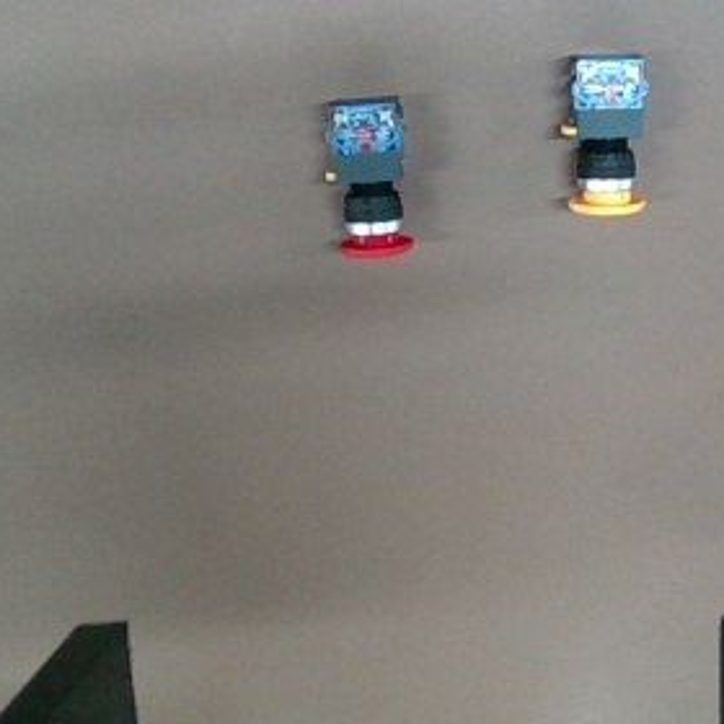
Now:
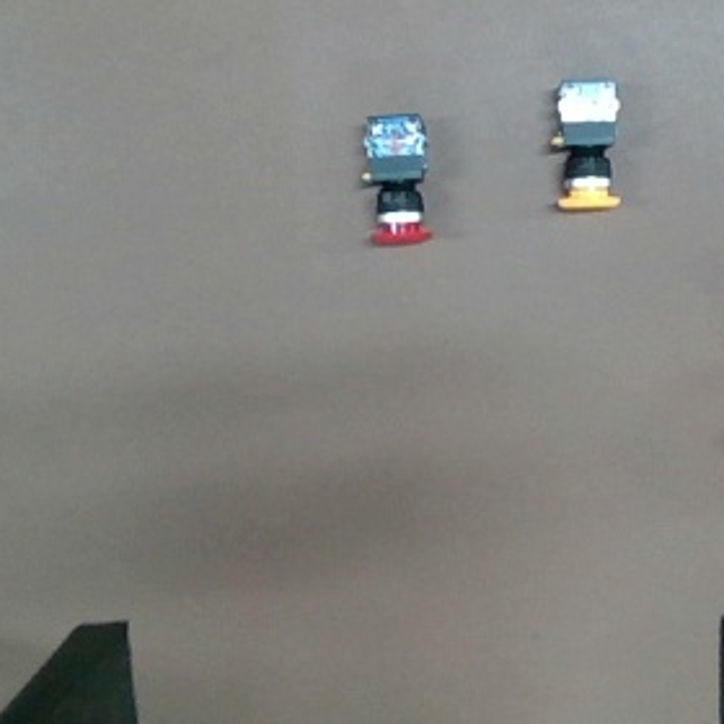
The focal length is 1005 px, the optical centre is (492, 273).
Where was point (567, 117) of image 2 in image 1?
[582, 103]
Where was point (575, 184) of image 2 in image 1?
[590, 186]
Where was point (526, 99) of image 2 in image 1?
[528, 71]
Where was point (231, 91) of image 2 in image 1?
[153, 62]
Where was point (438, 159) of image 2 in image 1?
[418, 145]
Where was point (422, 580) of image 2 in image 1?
[409, 608]
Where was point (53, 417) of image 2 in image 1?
out of view
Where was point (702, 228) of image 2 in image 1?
out of view
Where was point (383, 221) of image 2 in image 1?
[354, 231]
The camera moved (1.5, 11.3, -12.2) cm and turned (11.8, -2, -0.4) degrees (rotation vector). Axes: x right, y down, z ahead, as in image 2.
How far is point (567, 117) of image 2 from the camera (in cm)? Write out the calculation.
Match in image 1: (582, 103)
Lens distortion: small
With the camera's turn undone = (582, 103) rotated by (-11.8, 2, 0.4) degrees = (617, 312)
Parallax in y = 312 − 117 = 195 px
Pixels from centre = 312 − 273 = 39 px
Depth = (focal length × move down − pixels from centre × move ahead) / parallax = (1005 × 11.3 − 39 × (-12.2)) / 195 = (11356.5 − (-475.8)) / 195 = 11832.3 / 195 = 60.7 cm
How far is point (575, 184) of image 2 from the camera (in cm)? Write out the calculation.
Match in image 1: (590, 186)
Lens distortion: small
With the camera's turn undone = (590, 186) rotated by (-11.8, 2, 0.4) degrees = (626, 395)
Parallax in y = 395 − 184 = 211 px
Pixels from centre = 395 − 273 = 122 px
Depth = (focal length × move down − pixels from centre × move ahead) / parallax = (1005 × 11.3 − 122 × (-12.2)) / 211 = (11356.5 − (-1488.4)) / 211 = 12844.9 / 211 = 60.9 cm
